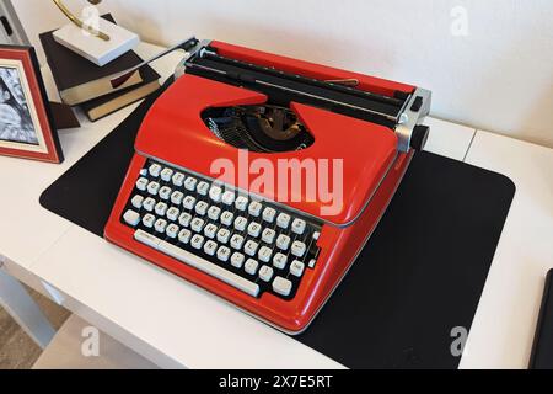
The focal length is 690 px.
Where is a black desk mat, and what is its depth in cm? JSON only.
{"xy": [384, 276], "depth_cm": 88.5}
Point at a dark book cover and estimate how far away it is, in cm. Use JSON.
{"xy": [79, 65], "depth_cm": 109.6}
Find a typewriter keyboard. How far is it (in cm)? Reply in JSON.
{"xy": [221, 232], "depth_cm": 87.3}
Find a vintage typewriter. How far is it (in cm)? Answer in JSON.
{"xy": [264, 175], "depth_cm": 87.8}
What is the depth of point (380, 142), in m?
0.86
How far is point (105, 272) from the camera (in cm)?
91.2
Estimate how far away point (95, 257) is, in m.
0.93
